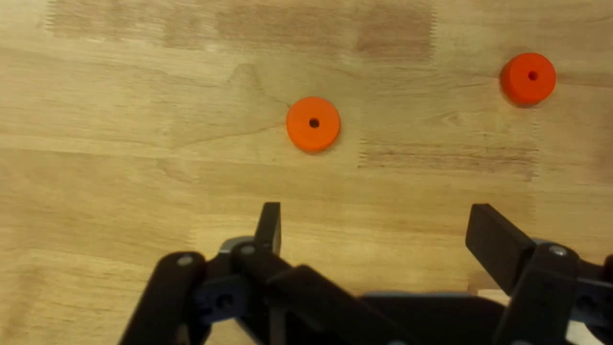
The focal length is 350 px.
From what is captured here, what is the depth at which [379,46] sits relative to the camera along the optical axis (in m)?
0.26

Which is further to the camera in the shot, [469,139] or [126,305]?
[469,139]

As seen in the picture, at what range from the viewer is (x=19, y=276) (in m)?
0.23

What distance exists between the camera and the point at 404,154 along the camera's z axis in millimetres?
252

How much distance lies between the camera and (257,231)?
128 millimetres

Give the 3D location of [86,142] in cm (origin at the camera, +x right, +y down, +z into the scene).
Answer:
(-14.8, -2.1, 23.5)

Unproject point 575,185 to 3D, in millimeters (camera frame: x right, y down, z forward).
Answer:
(198, 8, 261)

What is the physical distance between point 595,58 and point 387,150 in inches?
7.07

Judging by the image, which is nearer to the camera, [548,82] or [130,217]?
[130,217]

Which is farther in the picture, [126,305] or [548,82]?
[548,82]

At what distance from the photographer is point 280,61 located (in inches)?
9.82

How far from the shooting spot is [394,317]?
82 millimetres

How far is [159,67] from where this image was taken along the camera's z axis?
9.54 inches

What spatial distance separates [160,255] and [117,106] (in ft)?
0.34

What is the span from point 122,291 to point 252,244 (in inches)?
6.36

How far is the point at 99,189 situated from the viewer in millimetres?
233

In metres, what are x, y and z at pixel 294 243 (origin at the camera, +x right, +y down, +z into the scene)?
(-0.009, 0.047, 0.240)

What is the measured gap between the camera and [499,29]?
265 mm

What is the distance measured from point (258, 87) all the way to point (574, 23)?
0.25 meters

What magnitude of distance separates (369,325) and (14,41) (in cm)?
29.1

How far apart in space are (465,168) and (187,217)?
0.20 meters
